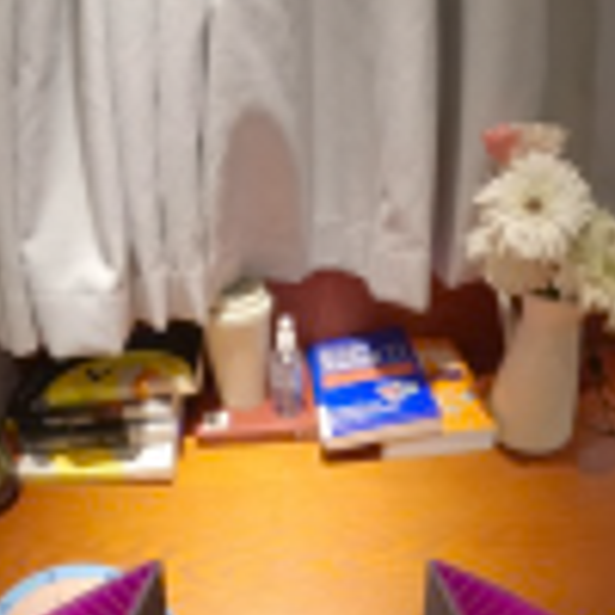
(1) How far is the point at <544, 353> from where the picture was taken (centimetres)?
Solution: Its depth is about 59.5 cm.
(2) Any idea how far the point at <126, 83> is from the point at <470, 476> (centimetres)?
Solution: Straight line: 57.4 cm.
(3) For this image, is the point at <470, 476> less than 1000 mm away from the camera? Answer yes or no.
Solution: yes
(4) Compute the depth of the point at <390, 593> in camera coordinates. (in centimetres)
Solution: The point at <390, 593> sits about 47.1 cm away.
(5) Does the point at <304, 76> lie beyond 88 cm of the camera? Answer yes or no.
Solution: no
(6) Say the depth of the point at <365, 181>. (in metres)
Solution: It's 0.641 m away.
